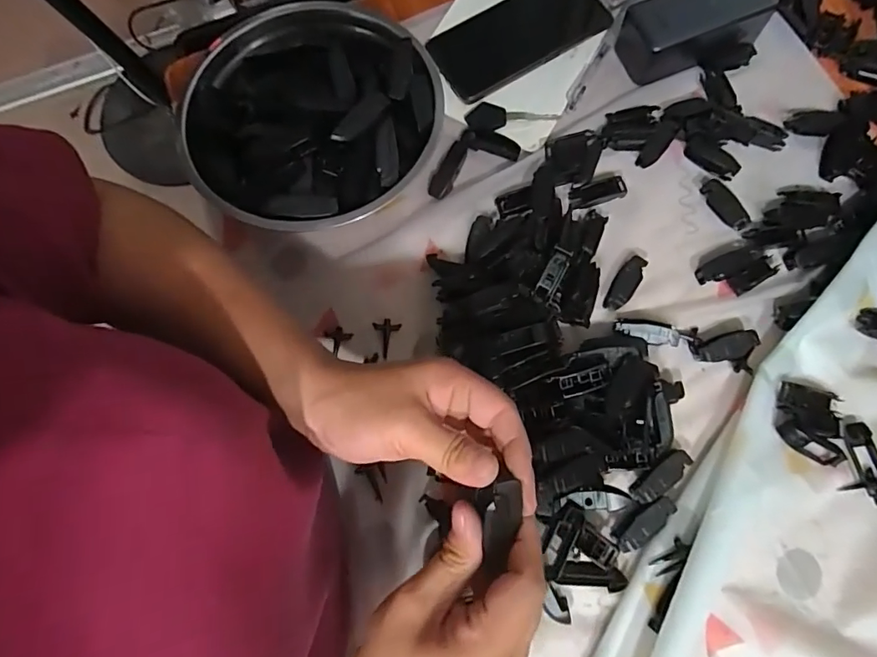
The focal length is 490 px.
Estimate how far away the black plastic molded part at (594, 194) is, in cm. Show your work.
Endpoints: (568, 202), (625, 182)
Actual span ≈ 5.2 cm
Span in the image = sqrt((625 - 568)^2 + (202 - 182)^2) = 60 px
Distance = focal length * actual span / span in the image = 490 * 5.2 / 60 = 42.5 cm
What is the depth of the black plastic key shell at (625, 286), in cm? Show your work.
Endpoints: (641, 255), (607, 310)
Actual span ≈ 5.2 cm
Span in the image = sqrt((641 - 607)^2 + (310 - 255)^2) = 65 px
Distance = focal length * actual span / span in the image = 490 * 5.2 / 65 = 39.2 cm
